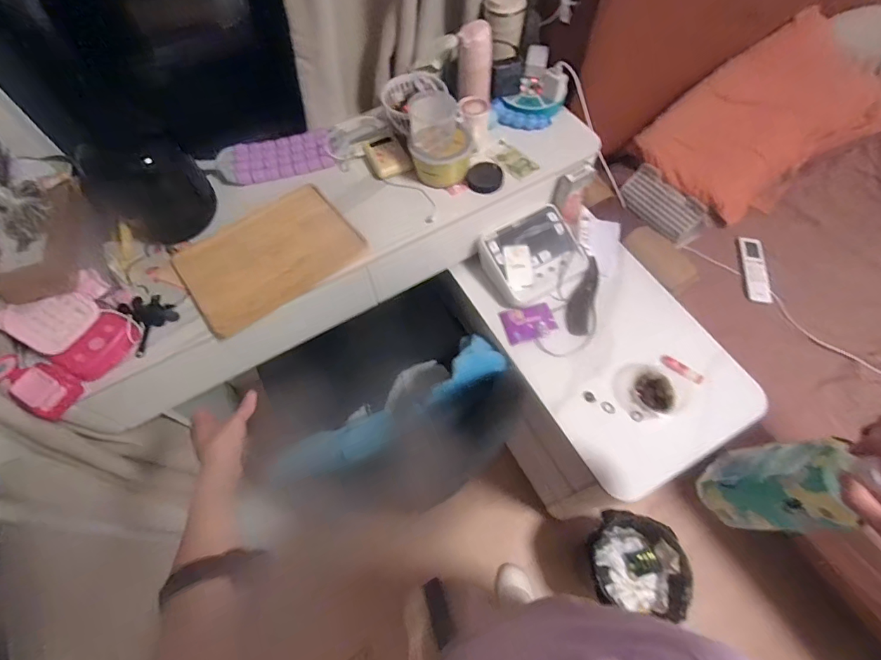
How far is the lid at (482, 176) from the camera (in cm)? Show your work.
Edges: (464, 178), (504, 178)
True span parallel to the image plane ≈ 8.1 cm
Span in the image = 504 - 464 = 40 px
Focal length ≈ 430 px
Depth = focal length × true span / span in the image = 430 × 8.1 / 40 = 87.1 cm
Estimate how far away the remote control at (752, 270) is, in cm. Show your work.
Edges: (748, 237), (761, 303)
True span parallel to the image plane ≈ 16.6 cm
Span in the image = √((761 - 748)² + (303 - 237)²) = 67 px
Depth = focal length × true span / span in the image = 430 × 16.6 / 67 = 106.5 cm
